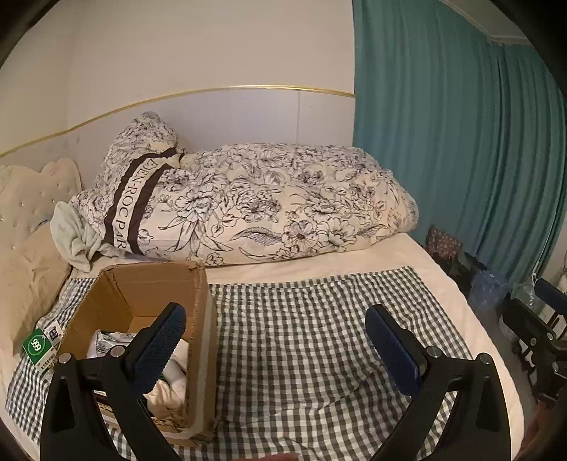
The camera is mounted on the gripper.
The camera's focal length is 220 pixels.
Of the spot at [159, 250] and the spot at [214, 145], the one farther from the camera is the spot at [214, 145].
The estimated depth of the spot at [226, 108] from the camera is 103.9 cm.
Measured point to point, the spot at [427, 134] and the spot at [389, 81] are 47.4 cm apart.
